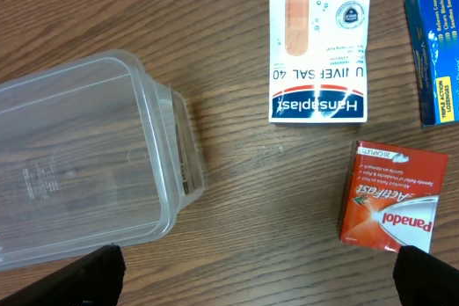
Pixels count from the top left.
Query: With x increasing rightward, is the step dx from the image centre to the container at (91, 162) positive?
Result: No.
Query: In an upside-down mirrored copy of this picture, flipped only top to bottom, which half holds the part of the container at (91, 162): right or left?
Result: Left.
